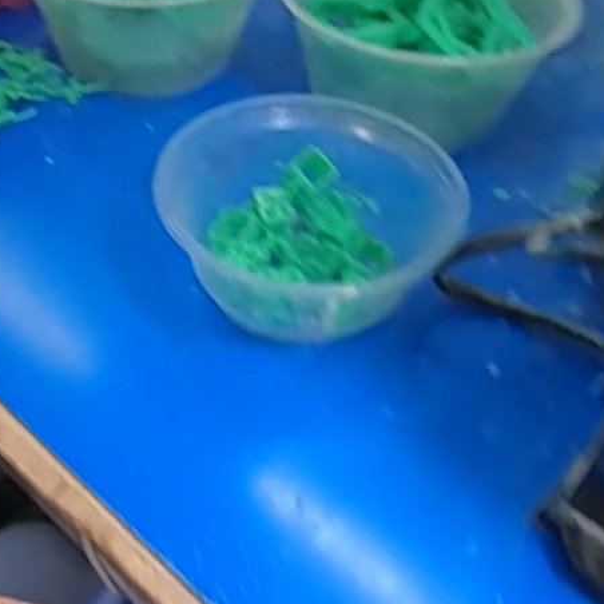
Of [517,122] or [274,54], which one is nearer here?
[517,122]

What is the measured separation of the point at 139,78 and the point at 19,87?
0.075m

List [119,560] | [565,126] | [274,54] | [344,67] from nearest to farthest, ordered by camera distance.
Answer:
[119,560] < [344,67] < [565,126] < [274,54]

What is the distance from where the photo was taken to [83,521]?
0.297m

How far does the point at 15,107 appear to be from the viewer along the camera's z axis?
0.464 meters

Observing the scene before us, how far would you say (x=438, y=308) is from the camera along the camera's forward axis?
14.85 inches

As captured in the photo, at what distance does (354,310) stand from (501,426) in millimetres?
80

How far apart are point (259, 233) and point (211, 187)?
0.033 m

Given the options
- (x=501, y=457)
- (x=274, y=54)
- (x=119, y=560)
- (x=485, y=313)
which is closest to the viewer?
(x=119, y=560)

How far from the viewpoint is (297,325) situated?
14.24 inches

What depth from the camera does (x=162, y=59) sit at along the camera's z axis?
47.0 cm

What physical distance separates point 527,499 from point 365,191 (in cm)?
18.5

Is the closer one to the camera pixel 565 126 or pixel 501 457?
pixel 501 457

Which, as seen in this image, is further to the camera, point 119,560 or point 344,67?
point 344,67

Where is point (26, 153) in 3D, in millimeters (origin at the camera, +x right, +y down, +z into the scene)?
(-160, -87, 445)

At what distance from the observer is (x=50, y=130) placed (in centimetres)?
45.9

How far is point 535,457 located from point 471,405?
0.033 meters

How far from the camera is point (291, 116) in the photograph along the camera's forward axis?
394 millimetres

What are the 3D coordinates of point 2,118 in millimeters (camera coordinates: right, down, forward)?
(-180, -110, 457)

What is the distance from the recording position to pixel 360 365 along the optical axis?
357 millimetres

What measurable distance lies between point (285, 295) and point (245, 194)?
0.230 feet

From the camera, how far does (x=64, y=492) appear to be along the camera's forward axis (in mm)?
302

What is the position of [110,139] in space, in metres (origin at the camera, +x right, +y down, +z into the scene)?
(-0.113, -0.096, 0.455)
